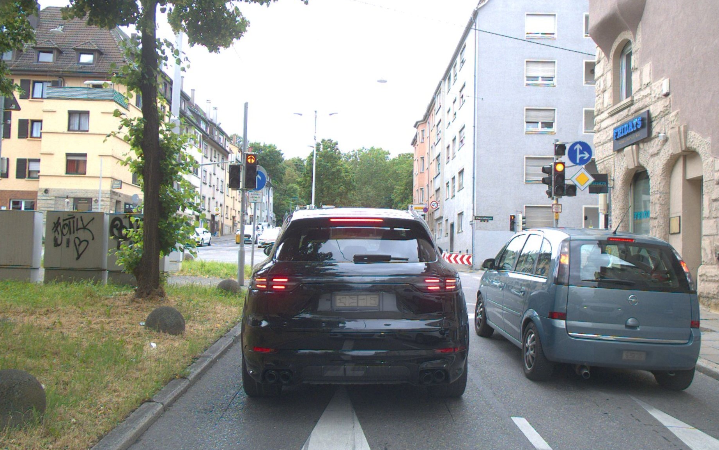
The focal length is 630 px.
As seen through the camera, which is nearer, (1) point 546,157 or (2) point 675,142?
(2) point 675,142

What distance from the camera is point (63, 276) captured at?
12294mm

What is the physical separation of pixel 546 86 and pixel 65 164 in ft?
112

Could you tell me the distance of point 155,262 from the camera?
9930 mm

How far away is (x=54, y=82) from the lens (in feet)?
163

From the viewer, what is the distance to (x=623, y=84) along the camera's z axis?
16.9 m

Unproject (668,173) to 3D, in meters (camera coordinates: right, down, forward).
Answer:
(6.96, -1.10, 14.14)

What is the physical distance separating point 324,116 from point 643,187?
109ft

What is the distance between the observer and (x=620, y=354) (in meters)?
6.10

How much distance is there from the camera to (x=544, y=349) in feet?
21.0

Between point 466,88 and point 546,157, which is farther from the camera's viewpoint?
point 466,88

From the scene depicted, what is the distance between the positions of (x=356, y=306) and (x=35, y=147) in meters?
51.7

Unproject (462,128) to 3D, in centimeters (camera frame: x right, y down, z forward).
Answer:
(689, -616, 4210)

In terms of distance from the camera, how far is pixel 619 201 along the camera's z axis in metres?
16.5

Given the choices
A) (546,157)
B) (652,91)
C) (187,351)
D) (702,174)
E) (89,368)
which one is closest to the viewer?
(89,368)

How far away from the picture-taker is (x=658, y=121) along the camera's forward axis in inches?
569

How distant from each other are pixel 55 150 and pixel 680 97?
44.0 metres

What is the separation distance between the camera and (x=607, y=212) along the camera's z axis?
20.7 m

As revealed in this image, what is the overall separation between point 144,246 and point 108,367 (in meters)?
4.82

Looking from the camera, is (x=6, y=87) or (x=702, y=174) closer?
(x=6, y=87)

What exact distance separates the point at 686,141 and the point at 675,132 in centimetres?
37

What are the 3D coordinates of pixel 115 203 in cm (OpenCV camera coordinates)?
(-1816, -148, 4703)

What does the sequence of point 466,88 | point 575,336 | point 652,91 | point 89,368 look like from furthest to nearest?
point 466,88, point 652,91, point 575,336, point 89,368
